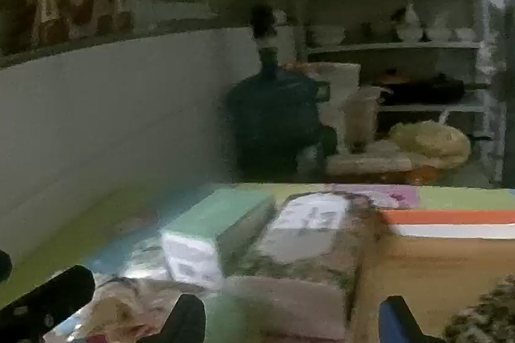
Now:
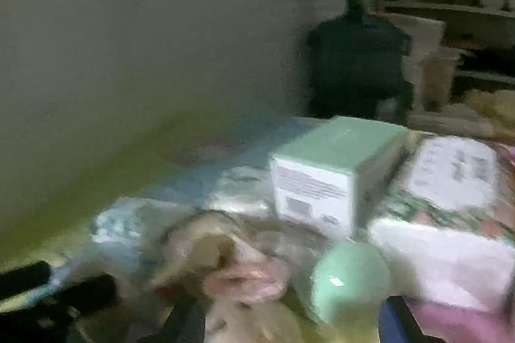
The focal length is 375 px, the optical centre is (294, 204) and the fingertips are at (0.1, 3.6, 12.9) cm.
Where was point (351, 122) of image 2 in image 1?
[228, 193]
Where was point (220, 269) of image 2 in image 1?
[123, 322]
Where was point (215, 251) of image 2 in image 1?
[116, 310]
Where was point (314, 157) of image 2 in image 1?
[189, 230]
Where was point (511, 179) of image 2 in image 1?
[362, 225]
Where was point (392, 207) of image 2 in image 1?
[243, 265]
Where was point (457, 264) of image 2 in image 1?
[295, 305]
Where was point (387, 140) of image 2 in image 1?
[251, 208]
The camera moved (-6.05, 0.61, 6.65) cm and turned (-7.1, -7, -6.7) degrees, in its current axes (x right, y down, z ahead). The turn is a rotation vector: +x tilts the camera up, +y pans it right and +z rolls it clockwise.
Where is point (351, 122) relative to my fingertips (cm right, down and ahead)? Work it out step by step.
Match in image 1: (228, 193)
Lens distortion: small
Corrected for the turn = (228, 193) rotated by (7.1, 7, 6.7) degrees = (278, 142)
Parallax in x = 278 - 351 = -73 px
Pixels from centre = 278 - 294 = -16 px
Depth = (focal length × move right - pixels from centre × move ahead) / parallax = (375 × (-6.05) - (-16) × 6.65) / (-73) = (-2268.75 - (-106.4)) / (-73) = -2162.35 / (-73) = 29.6 cm
Right of the camera ≈ 4.6 cm
Down from the camera ≈ -6.6 cm
From the fingertips = (right, down, depth) - fingertips = (4.6, -6.6, 29.6) - (0.1, 3.6, 12.9) = (4.5, -10.2, 16.7) cm
Is that point where the fingertips would close? no
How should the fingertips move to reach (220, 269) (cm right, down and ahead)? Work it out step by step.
Match in image 1: (123, 322)
Lens distortion: too large to triangulate
Depth by eye ≈ 18.3 cm
Right of the camera ≈ -3.7 cm
Down from the camera ≈ 3.3 cm
From the fingertips = (right, down, depth) - fingertips = (-3.7, 3.3, 18.3) - (0.1, 3.6, 12.9) = (-3.8, -0.3, 5.4) cm
Is that point where the fingertips would close? no
